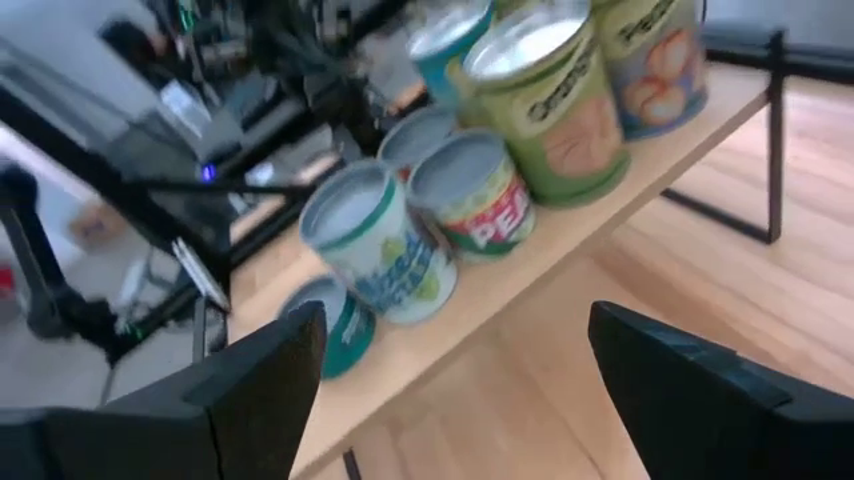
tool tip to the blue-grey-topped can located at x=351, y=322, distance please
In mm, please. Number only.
173

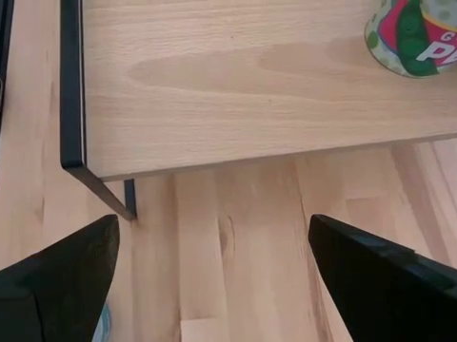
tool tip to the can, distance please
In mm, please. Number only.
172

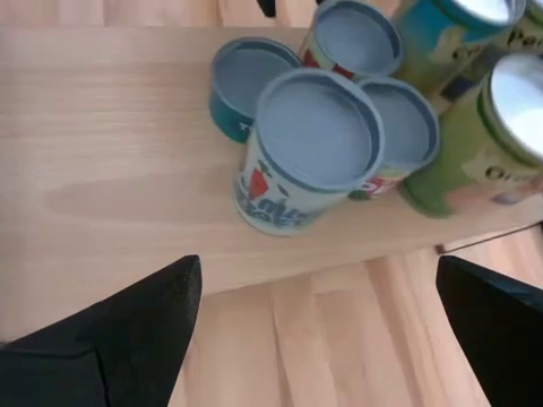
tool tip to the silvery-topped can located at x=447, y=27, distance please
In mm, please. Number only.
189

